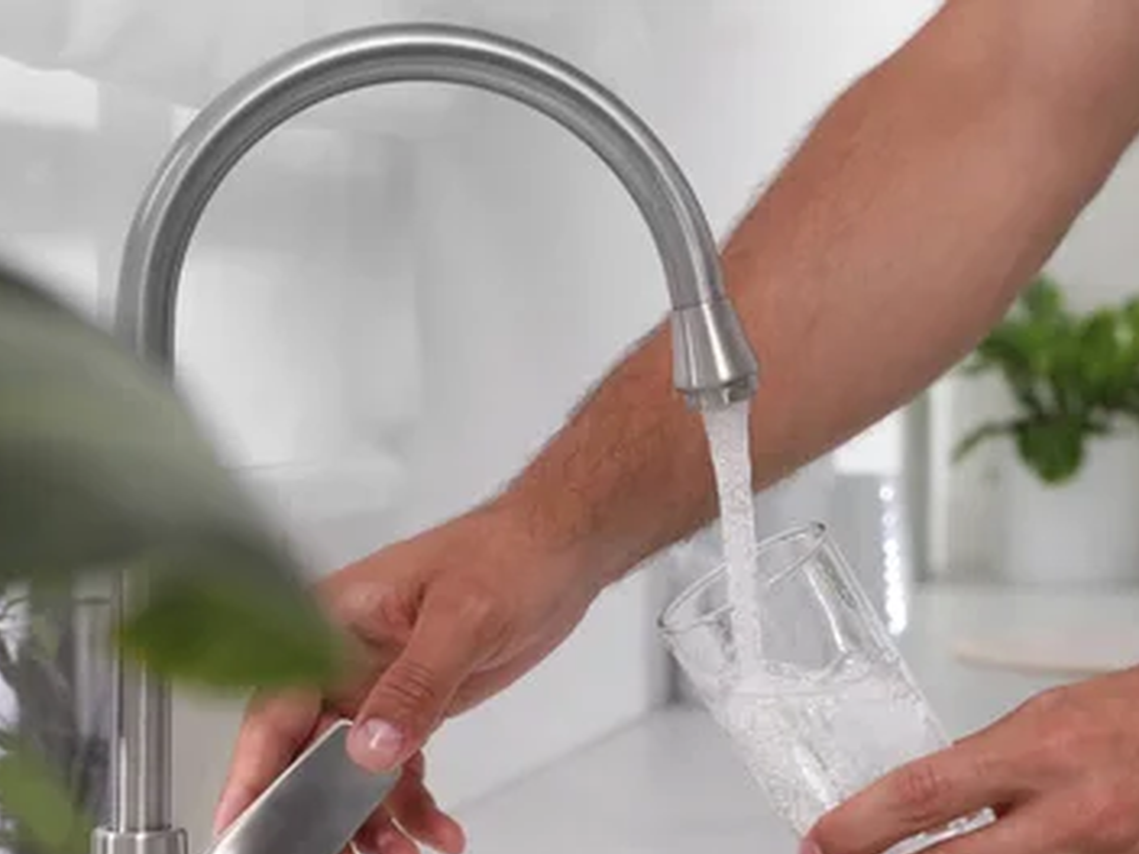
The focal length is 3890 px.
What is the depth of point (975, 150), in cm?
156.1
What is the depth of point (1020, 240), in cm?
157.5
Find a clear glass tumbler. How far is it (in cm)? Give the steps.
Location: (807, 684)
Edges: (726, 567), (910, 852)
Size in pixels = sqrt((910 - 726)^2 + (852 - 567)^2) = 339 px
True size: about 10.9 cm
Distance from the camera = focal length * true size / size in pixels = 3890 * 10.9 / 339 = 125.1 cm
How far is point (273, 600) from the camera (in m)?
0.618
